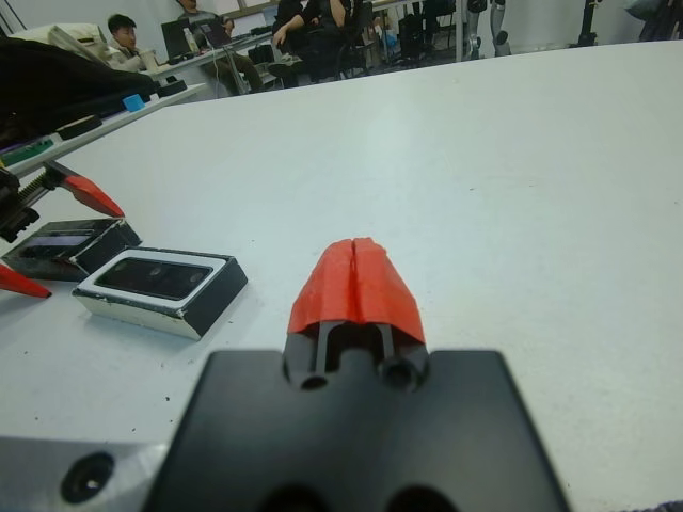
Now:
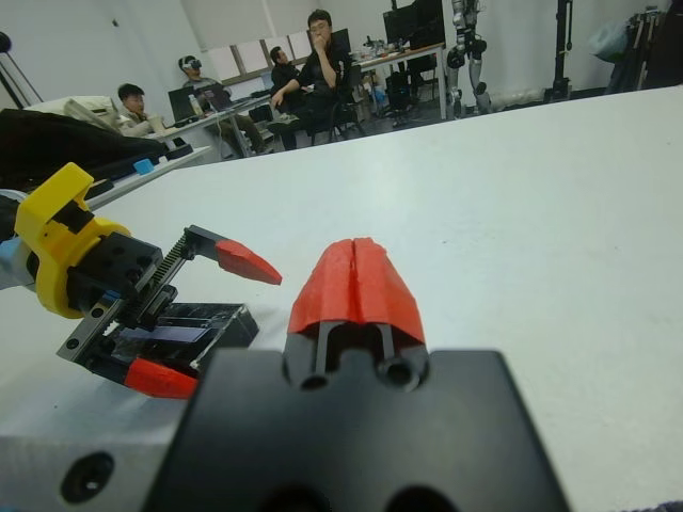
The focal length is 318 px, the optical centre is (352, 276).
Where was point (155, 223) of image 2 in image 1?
[142, 161]
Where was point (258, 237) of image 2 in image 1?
[253, 178]
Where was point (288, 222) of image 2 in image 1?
[285, 164]
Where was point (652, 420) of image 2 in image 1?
out of view
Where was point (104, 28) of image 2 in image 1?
out of view
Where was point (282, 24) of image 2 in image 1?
out of view
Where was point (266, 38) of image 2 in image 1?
out of view
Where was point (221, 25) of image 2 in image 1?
out of view
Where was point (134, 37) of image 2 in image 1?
out of view
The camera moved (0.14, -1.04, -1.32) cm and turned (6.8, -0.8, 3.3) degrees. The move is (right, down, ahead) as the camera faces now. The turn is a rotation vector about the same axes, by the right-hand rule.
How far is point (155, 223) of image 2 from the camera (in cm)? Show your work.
Same point in image 1: (142, 161)
Lens distortion: small
Without the rotation = (142, 161) rotated by (-6.8, 0.8, -3.3) degrees = (150, 214)
Shift in y = 214 - 223 = -9 px, too small to triangulate
Depth by eye ≈ 43.0 cm
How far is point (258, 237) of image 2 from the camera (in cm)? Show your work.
Same point in image 1: (253, 178)
Lens distortion: small
Without the rotation = (253, 178) rotated by (-6.8, 0.8, -3.3) degrees = (256, 224)
Shift in y = 224 - 237 = -13 px
Pixels from centre = 224 - 276 = -52 px
Depth = (focal length · move down - pixels from centre · move ahead) / shift = (318 · (-1.04) - (-52) · (-1.32)) / (-13) = (-330.72 - 68.64) / (-13) = -399.36 / (-13) = 30.7 cm
